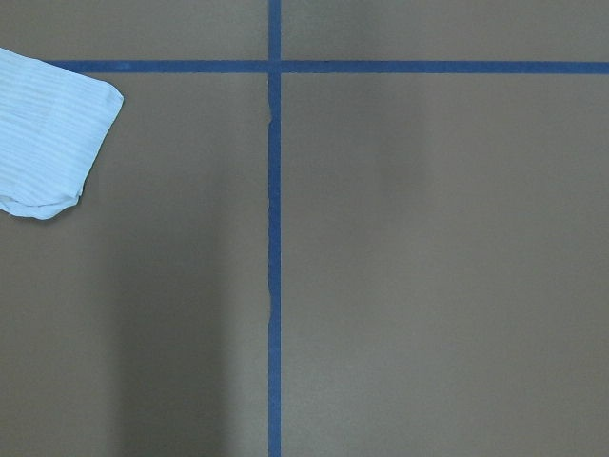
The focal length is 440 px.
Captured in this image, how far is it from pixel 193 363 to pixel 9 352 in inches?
5.71

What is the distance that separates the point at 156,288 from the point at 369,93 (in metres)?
0.23

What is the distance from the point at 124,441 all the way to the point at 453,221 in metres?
0.32

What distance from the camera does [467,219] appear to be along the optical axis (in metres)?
0.35

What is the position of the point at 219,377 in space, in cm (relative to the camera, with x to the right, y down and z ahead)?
(-6.8, 11.9, 34.9)

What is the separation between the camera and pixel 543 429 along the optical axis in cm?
35.3

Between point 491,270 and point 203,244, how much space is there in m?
0.23

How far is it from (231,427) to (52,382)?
0.478ft

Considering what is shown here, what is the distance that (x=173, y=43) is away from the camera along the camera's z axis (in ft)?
1.15

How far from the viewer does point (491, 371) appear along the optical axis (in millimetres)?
353

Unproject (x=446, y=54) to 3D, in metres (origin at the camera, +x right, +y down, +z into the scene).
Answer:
(0.114, -0.139, 0.354)

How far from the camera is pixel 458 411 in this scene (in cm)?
35.2

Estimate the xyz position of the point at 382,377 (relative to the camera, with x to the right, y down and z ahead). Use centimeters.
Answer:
(6.1, 12.0, 35.1)

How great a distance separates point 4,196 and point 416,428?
37.4 cm

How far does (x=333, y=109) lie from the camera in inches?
13.88

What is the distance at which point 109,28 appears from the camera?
13.80 inches

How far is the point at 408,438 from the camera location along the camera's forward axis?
351 mm

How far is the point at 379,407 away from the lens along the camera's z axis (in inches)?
13.82
